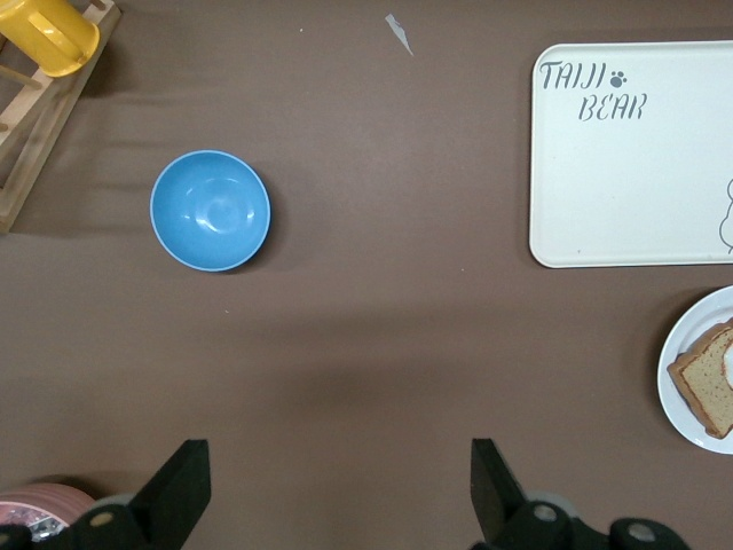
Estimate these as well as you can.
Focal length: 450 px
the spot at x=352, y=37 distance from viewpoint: 52.3 centimeters
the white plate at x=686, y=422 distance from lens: 56.4 centimeters
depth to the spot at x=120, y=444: 57.7 centimeters
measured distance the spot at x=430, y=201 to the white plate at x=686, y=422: 43.5 centimeters
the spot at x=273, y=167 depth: 53.9 centimeters
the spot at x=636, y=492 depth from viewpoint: 59.5 centimeters
